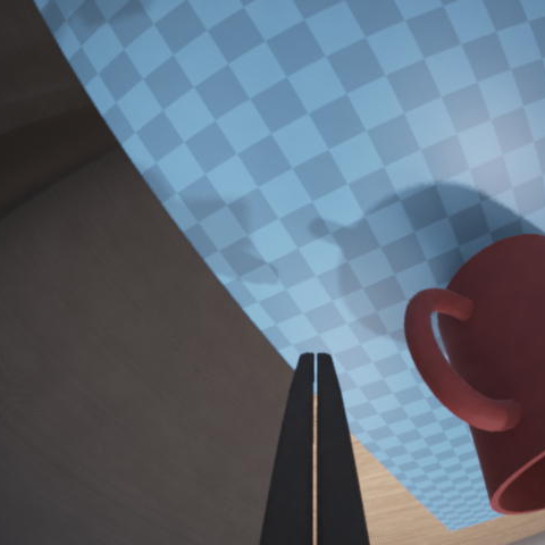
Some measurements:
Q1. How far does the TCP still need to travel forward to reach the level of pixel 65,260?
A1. Pixel 65,260 is 24.4 cm ahead.

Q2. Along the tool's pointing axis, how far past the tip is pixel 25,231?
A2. Still 22.1 cm.

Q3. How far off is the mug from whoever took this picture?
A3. About 9.8 cm from the camera.

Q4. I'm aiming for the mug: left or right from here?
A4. The answer is right.

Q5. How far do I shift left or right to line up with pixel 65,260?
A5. Best guess: 33.4 cm left.

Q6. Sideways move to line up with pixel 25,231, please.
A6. 36.6 cm left or so.

